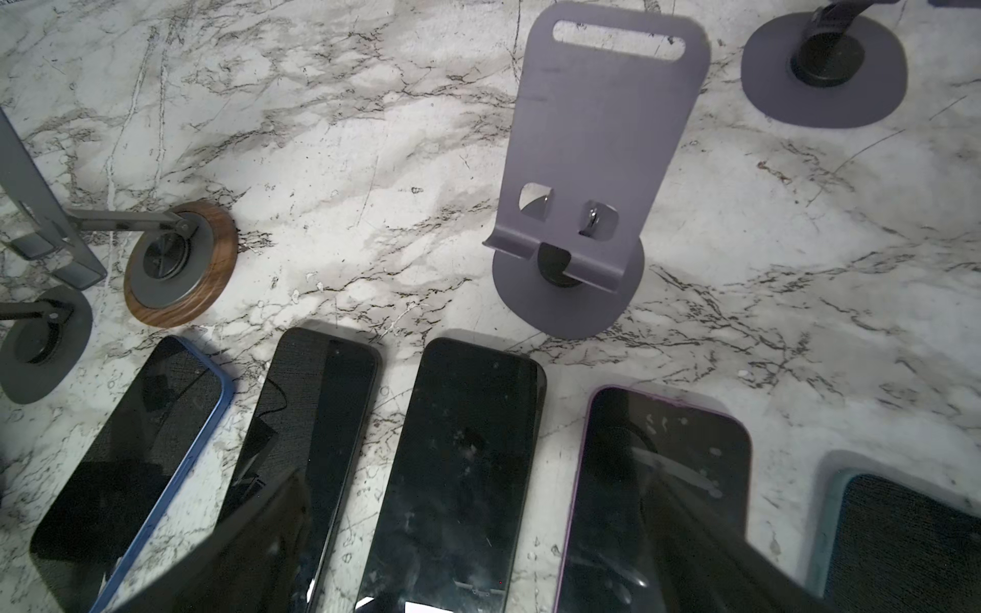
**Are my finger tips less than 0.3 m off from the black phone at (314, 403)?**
Yes

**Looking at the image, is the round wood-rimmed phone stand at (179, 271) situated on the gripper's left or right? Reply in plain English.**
To line up with the round wood-rimmed phone stand at (179, 271), the gripper must shift left.

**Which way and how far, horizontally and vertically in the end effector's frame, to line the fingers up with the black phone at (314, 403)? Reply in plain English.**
Aligning the claw with the black phone at (314, 403) in the gripper's frame takes 0.099 m left and 0.056 m down.

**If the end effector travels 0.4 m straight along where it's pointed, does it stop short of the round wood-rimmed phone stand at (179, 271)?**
No

